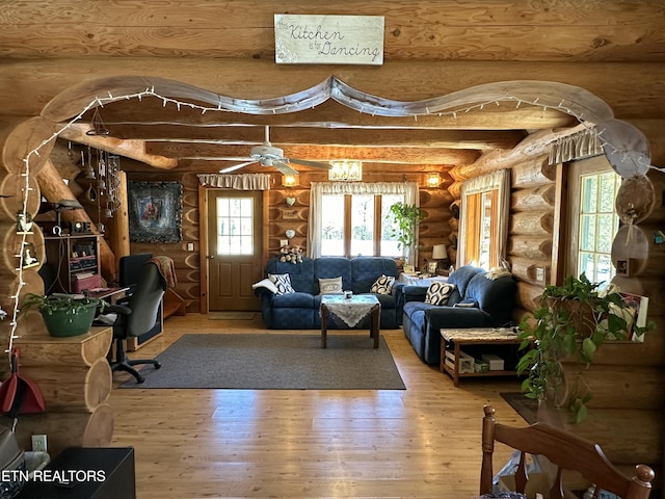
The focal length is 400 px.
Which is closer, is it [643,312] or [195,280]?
[643,312]

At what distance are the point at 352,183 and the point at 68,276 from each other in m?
4.27

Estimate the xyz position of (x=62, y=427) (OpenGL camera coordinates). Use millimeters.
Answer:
(-1388, -917, -2078)

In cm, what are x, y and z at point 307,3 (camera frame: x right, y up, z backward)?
(-12, 114, -188)

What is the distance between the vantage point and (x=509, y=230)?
470cm

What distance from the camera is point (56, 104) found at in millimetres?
1969

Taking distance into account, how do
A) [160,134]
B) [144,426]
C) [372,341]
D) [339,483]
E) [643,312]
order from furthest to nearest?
[372,341]
[160,134]
[144,426]
[339,483]
[643,312]

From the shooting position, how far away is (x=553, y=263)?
146 inches

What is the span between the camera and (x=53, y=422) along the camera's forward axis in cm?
207

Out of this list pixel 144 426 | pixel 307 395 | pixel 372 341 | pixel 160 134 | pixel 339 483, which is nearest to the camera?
pixel 339 483

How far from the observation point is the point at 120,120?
354 centimetres

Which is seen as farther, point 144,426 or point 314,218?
point 314,218

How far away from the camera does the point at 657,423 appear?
204 centimetres

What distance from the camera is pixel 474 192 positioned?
579 centimetres

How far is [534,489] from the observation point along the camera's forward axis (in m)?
1.63

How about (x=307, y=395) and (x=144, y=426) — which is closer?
(x=144, y=426)

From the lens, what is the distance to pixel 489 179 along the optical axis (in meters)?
5.19

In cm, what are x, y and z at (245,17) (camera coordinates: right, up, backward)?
(-41, 108, -189)

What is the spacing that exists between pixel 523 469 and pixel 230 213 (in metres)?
6.15

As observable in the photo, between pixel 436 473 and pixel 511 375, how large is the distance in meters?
1.89

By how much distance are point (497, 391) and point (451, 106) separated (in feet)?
9.15

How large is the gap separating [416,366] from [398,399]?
0.91 m

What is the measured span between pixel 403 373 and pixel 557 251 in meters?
1.88
